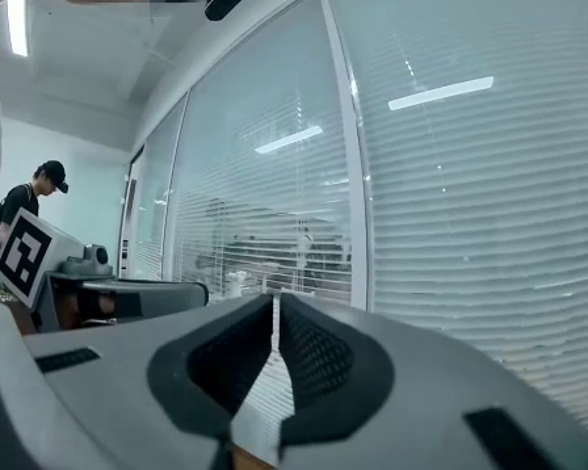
Operator: How far back is the spot at pixel (148, 250) relative to the spot at pixel (399, 109), as seen by the camera?
Options: 0.85m | 0.60m
Robot: 0.85m
Operator: The spot at pixel (164, 99) and the spot at pixel (120, 201): which one is nearer to the camera?
Options: the spot at pixel (164, 99) | the spot at pixel (120, 201)
Robot: the spot at pixel (164, 99)
Operator: depth of the spot at pixel (142, 58)
Options: 4.50m | 1.41m | 2.52m
Robot: 1.41m
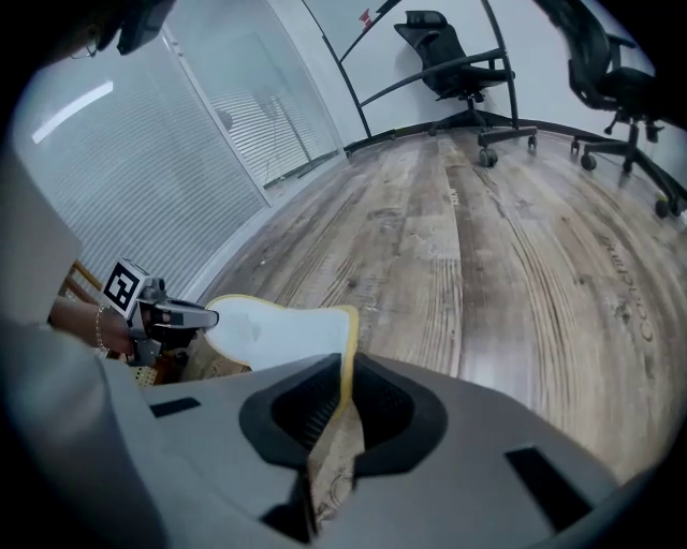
Operator: How far back is the spot at pixel (280, 164) relative to the spot at pixel (400, 276), as seen by the camera?
Options: 0.58m | 1.14m | 2.26m | 4.48m
Robot: 0.58m
Operator: The spot at pixel (469, 239) and the spot at pixel (467, 174): which one is nearer to the camera?
Options: the spot at pixel (467, 174) | the spot at pixel (469, 239)
Robot: the spot at pixel (469, 239)
Operator: depth of the spot at pixel (233, 182)
Options: 0.90m | 0.61m
Robot: 0.61m
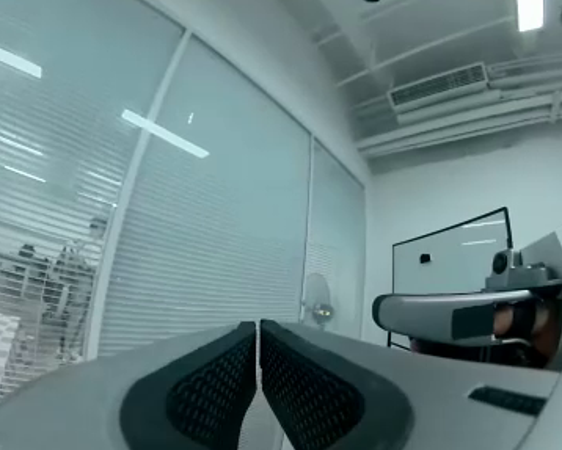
Operator: The spot at pixel (383, 41) and the spot at pixel (69, 108): which one is nearer to the camera?
Options: the spot at pixel (383, 41) | the spot at pixel (69, 108)
Robot: the spot at pixel (69, 108)
Operator: depth of the spot at pixel (253, 225)
Options: 2.58m | 5.45m | 0.58m | 1.22m
Robot: 1.22m
